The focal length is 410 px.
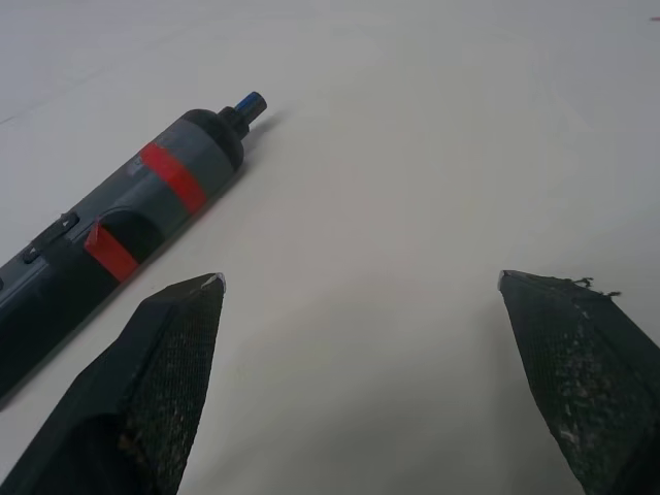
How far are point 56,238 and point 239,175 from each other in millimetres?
80

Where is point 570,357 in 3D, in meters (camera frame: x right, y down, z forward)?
(0.043, 0.019, 0.072)

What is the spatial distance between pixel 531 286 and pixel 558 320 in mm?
13

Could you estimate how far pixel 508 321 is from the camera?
0.093 m

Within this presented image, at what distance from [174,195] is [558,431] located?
0.500 feet

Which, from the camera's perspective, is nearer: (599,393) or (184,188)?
(599,393)

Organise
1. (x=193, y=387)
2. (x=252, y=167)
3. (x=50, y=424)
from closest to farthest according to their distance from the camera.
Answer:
(x=50, y=424) → (x=193, y=387) → (x=252, y=167)

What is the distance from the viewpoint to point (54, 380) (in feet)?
0.508

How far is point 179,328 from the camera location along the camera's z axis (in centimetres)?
7.3

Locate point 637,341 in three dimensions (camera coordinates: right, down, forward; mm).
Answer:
(49, 14, 63)

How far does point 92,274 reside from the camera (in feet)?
0.508

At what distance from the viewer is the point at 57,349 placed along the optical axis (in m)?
0.163

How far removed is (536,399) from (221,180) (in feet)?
0.484

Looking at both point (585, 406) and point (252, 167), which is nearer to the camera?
point (585, 406)

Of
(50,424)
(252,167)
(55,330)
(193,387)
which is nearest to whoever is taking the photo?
(50,424)

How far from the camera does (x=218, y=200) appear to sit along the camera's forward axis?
188 millimetres

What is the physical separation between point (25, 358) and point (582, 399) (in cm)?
17.4

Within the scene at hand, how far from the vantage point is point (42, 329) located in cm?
14.9

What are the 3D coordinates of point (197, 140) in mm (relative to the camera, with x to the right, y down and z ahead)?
(-56, -46, 171)

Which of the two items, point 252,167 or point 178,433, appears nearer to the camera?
point 178,433

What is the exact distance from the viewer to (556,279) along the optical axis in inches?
3.42

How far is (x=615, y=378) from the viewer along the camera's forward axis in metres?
0.061

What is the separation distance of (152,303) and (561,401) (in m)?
0.078
